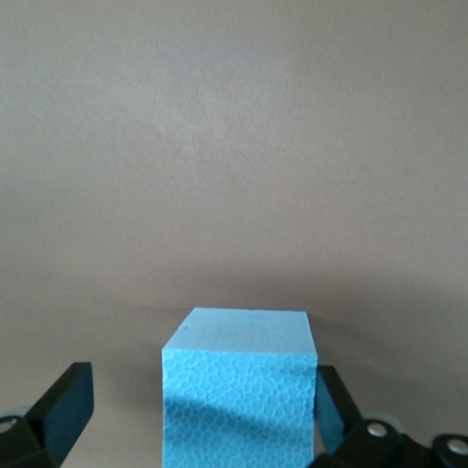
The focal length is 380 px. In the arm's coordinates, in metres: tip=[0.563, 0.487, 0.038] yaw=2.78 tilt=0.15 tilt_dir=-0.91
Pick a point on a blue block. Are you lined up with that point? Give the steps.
Blue block: pixel (240, 390)
Spot straight below the gripper: (207, 372)
Error right in the image ≈ 0.016 m
Error up in the image ≈ 0.002 m
Image right, in the arm's axes = (cos(yaw), sin(yaw)) = (cos(2.78), sin(2.78)) = (-0.935, 0.354)
Image up, in the arm's axes = (-sin(yaw), cos(yaw)) = (-0.354, -0.935)
Move = error right × image right + error up × image up = 0.016 × (-0.935, 0.354) + 0.002 × (-0.354, -0.935) = (-0.016, 0.004) m
New position = tip + move = (0.563, 0.487) + (-0.016, 0.004) = (0.547, 0.491) m
Length of the move = √((-0.016)² + 0.004²) = 0.016 m
Lined up (within 0.02 m)? 0.016 < 0.02, so yes
